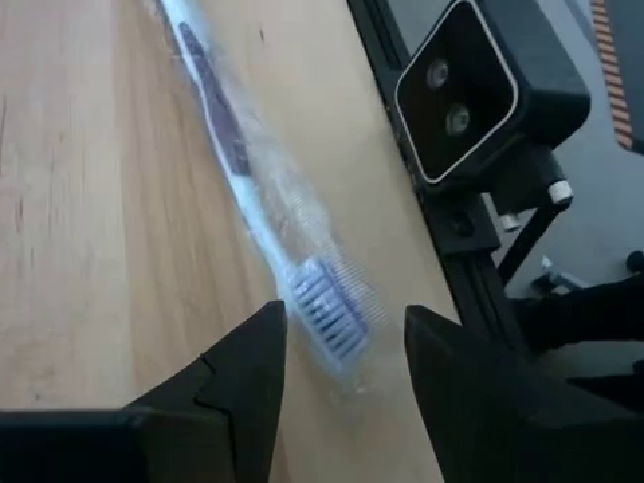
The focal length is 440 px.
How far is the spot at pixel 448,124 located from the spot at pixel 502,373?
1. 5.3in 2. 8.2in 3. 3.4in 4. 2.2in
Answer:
3.
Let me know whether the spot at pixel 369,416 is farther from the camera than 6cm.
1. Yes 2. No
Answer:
1.
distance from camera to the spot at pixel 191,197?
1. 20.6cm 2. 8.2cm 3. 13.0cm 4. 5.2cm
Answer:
3.
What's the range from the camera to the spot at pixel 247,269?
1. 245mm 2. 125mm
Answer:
2.
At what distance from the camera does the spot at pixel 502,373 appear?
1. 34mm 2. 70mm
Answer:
2.
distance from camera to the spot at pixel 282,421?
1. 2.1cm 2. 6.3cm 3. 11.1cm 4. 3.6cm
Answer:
3.
